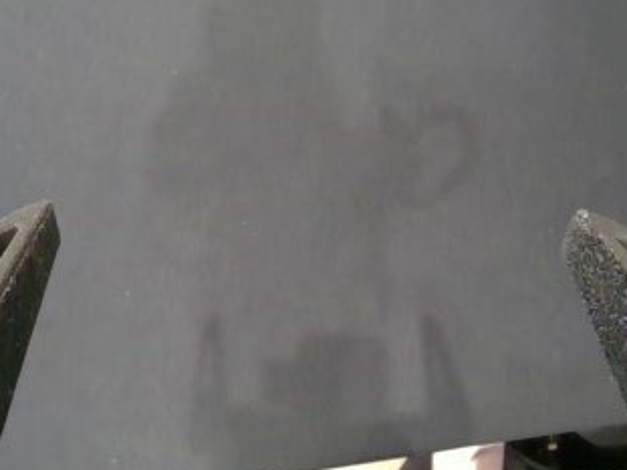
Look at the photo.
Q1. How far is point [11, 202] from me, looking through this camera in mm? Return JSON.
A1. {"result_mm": 334}

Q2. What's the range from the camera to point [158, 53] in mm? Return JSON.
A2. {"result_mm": 343}

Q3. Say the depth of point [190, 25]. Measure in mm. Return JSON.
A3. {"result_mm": 344}

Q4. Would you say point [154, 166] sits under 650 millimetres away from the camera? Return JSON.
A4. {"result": true}

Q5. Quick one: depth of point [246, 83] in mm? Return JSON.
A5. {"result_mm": 341}

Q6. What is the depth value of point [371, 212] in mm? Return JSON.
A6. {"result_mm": 334}

